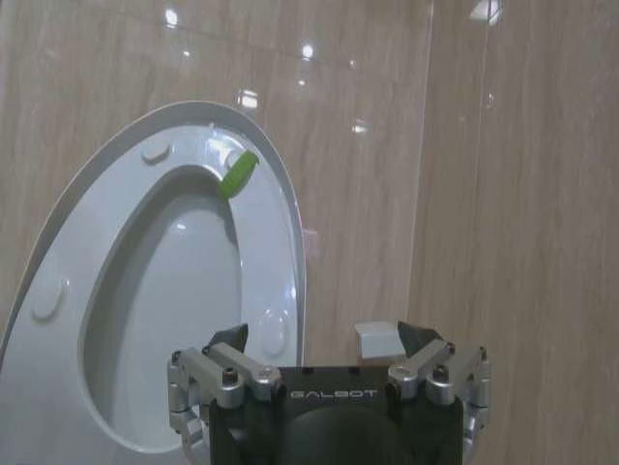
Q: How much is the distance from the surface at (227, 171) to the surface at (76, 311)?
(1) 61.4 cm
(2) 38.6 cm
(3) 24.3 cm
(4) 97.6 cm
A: 3
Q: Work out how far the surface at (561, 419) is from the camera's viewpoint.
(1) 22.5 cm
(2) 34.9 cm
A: 2
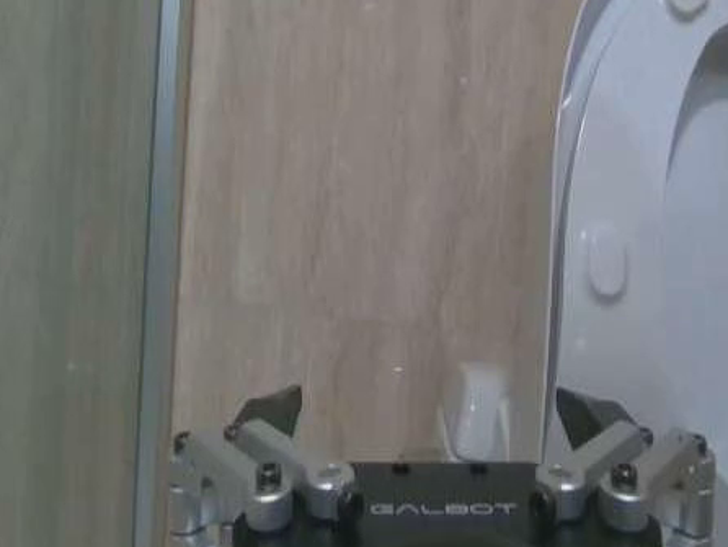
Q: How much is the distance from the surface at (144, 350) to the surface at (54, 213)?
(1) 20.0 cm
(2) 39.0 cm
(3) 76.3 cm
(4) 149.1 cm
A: 1
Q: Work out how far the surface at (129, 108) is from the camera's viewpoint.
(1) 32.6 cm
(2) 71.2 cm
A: 2
